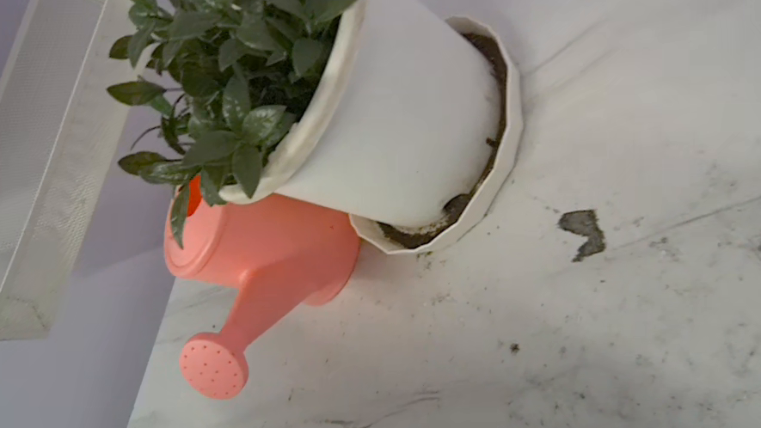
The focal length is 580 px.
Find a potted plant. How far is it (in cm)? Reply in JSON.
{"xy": [320, 94], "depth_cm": 27.2}
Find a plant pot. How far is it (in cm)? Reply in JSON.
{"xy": [383, 151], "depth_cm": 31.9}
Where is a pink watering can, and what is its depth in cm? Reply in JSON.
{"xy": [273, 247], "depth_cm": 40.5}
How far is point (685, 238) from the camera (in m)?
0.276
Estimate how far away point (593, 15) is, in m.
0.350
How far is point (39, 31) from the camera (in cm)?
59.2
